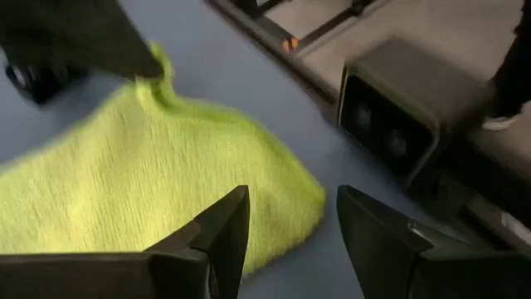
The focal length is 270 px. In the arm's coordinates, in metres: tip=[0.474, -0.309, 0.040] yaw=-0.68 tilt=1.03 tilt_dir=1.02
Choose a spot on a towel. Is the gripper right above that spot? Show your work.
Towel: pixel (105, 190)
Going straight down, the gripper lands at: (299, 222)
Gap right in the picture ≈ -0.115 m
Gap up in the picture ≈ 0.029 m
Picture right, in the arm's axes = (cos(yaw), sin(yaw)) = (cos(-0.68), sin(-0.68)) = (0.778, -0.629)
Picture up, in the arm's axes = (-sin(yaw), cos(yaw)) = (0.629, 0.778)
Move = gap right * picture right + gap up * picture up = -0.115 * (0.778, -0.629) + 0.029 * (0.629, 0.778) = (-0.071, 0.095) m
Goal = tip + move = (0.474, -0.309) + (-0.071, 0.095) = (0.403, -0.214) m
Length of the move = sqrt((-0.071)^2 + 0.095^2) = 0.119 m
Lined up (within 0.02 m)? 0.119 >= 0.02, so no
